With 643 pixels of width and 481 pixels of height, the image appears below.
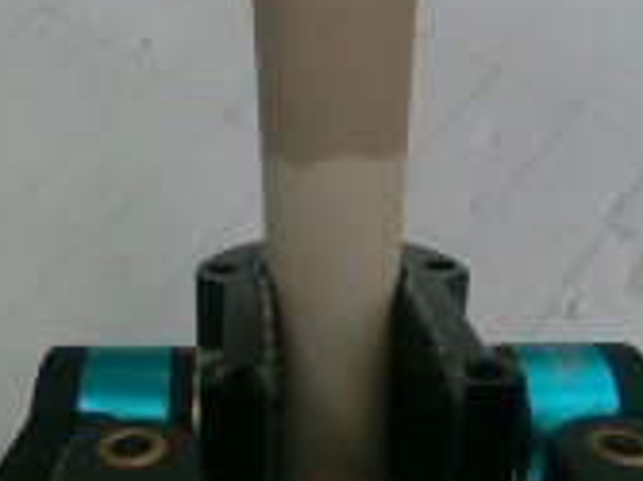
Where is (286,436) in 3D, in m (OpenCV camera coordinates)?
(-0.004, 0.021, 0.089)

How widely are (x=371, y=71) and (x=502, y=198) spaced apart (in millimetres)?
108

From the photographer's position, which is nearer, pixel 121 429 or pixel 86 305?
pixel 121 429

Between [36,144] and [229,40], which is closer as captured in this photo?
[36,144]

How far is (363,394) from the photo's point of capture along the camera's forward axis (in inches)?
3.44

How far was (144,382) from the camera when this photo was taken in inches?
3.17

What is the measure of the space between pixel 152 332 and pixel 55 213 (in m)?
0.035

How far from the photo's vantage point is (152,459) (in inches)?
2.55

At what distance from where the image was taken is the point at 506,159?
0.182 meters

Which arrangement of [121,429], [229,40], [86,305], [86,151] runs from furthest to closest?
[229,40] > [86,151] > [86,305] > [121,429]

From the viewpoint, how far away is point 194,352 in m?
0.084

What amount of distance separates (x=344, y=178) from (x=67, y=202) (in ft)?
0.351

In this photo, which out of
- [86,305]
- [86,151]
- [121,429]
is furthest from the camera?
[86,151]

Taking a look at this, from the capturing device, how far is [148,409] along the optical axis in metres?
0.079

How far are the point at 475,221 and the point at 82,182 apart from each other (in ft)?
0.266

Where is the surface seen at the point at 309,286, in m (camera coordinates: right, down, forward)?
(-0.001, 0.005, 0.083)

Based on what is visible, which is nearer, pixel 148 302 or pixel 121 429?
pixel 121 429

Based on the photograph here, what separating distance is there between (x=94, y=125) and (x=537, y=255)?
9.7cm

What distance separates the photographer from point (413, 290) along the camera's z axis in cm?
8.8

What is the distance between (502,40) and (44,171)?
0.110 metres

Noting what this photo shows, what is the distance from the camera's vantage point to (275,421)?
0.255 feet

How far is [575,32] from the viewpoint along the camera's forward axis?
0.206m

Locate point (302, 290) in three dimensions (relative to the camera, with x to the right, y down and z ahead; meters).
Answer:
(-0.002, 0.005, 0.084)
